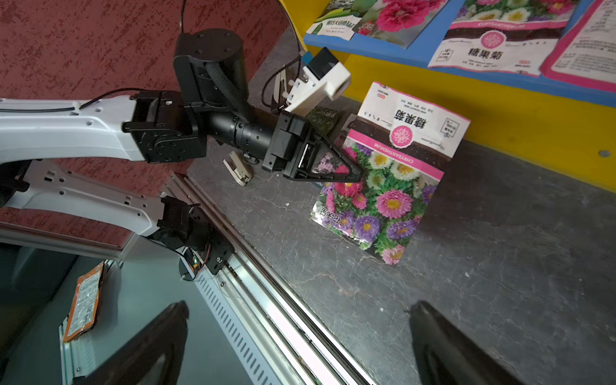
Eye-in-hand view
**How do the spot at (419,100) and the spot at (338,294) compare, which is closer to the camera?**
The spot at (419,100).

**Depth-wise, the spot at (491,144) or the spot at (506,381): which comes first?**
The spot at (506,381).

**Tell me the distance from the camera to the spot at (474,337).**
317 millimeters.

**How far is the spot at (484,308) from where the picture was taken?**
322 millimeters.

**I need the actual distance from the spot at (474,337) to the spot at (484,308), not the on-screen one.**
35 millimeters.

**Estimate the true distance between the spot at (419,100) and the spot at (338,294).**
299 millimeters.

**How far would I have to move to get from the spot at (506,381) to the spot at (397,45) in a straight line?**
383 millimeters.

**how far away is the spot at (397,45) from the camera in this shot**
348 millimeters.

